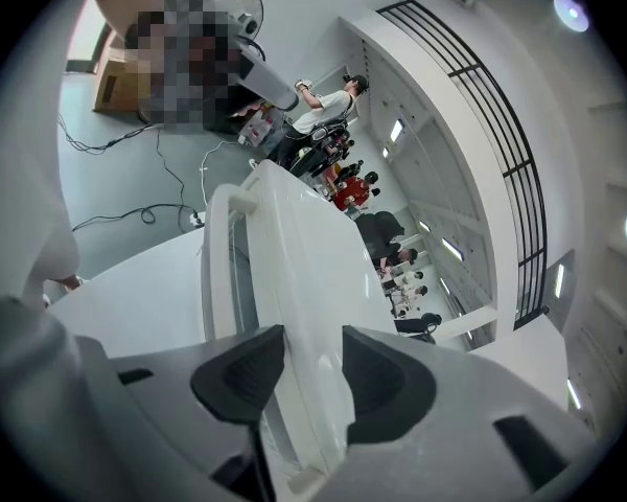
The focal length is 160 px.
Input: What distance separates the oven at <299, 248> from the camera? Roughly is fine. Don't use digits.
Output: Fourteen centimetres.
Input: Point <192, 294> vs point <234, 135>: is the first one farther from the camera?
Output: No.
Input: Between point <333, 259> and point <201, 170>, which is at greater depth?
Output: Point <201, 170>.
Input: What is the distance between the camera and point <179, 190>? Roughly is fine. Don't use digits.
Output: Ninety-five centimetres.
Input: I'd like to know the distance between the oven at <299, 248> and point <234, 135>. Roughly is fine. Don't use digits.
Output: Two hundred seventy centimetres.
Input: For this image, determine the depth of point <357, 305>. Roughly is fine. Don't use digits.
Output: Nineteen centimetres.
Input: Checking: how far is point <201, 170> from point <179, 190>? Roughly is fine. Don't use digits.
Output: Thirty-seven centimetres.
Input: distance from camera to point <444, 156>? Roughly is fine. Don't use digits.
Output: Two hundred nine centimetres.
